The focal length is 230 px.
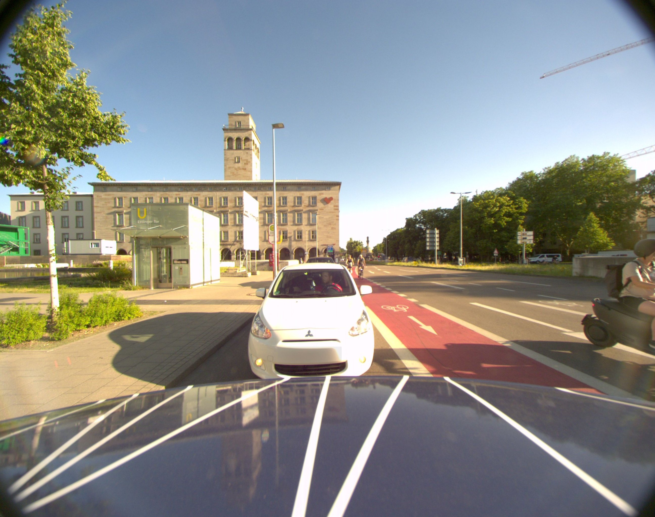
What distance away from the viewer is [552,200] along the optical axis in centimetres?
5723

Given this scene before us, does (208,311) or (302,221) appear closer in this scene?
(208,311)

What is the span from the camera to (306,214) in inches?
2202

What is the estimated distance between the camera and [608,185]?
51.6 metres

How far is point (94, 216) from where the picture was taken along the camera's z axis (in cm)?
5876

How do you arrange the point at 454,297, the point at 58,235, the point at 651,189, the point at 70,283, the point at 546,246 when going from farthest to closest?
the point at 546,246, the point at 58,235, the point at 651,189, the point at 70,283, the point at 454,297

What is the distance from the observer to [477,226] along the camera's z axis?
54420 millimetres

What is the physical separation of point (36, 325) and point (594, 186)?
278 feet

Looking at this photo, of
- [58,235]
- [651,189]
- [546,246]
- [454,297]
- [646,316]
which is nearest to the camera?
[646,316]

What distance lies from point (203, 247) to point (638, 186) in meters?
94.0

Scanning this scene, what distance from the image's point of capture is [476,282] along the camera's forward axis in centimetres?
1344

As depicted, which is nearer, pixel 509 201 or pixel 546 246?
pixel 509 201

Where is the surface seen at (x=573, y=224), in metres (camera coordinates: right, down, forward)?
(52.93, -8.01, 49.77)

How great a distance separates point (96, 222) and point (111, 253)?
16.9 m

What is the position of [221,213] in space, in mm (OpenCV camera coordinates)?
(-25835, -11428, 55526)

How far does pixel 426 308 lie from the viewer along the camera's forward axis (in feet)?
24.2

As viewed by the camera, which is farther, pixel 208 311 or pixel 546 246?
pixel 546 246

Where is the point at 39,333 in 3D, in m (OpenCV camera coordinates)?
(-5.43, 1.36, 4.32)

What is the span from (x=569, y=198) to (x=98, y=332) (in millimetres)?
76379

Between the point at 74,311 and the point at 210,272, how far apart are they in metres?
7.73

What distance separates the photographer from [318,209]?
55.8 m

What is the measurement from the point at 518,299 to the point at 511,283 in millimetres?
5162

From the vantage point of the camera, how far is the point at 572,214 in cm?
5080
